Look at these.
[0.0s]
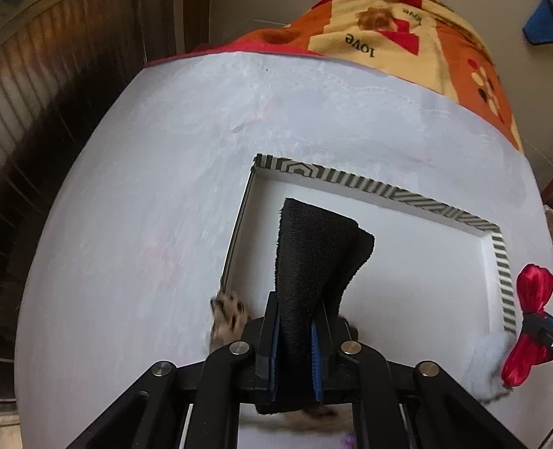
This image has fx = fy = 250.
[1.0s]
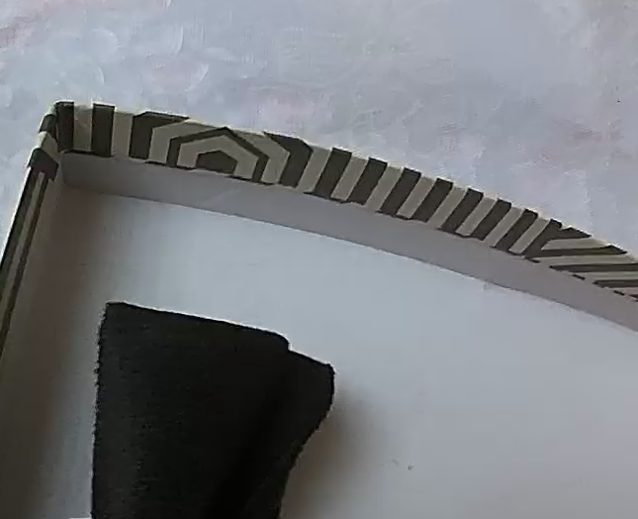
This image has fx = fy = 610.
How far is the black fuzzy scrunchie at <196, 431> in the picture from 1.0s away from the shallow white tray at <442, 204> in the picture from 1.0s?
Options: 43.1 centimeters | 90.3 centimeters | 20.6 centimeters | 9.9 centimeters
9.9 centimeters
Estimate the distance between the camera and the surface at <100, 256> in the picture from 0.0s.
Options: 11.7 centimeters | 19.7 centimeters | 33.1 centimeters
19.7 centimeters
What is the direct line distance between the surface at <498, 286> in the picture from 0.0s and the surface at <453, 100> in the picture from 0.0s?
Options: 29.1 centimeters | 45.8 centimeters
29.1 centimeters
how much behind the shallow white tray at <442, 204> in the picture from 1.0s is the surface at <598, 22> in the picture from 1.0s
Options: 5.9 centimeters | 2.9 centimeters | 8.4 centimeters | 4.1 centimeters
8.4 centimeters
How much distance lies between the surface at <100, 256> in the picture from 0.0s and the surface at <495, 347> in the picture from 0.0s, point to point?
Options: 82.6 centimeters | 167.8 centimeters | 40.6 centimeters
40.6 centimeters
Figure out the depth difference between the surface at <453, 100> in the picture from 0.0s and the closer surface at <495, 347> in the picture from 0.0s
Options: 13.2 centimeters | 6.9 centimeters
13.2 centimeters
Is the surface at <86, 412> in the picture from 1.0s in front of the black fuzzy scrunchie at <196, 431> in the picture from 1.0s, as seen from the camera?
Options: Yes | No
No
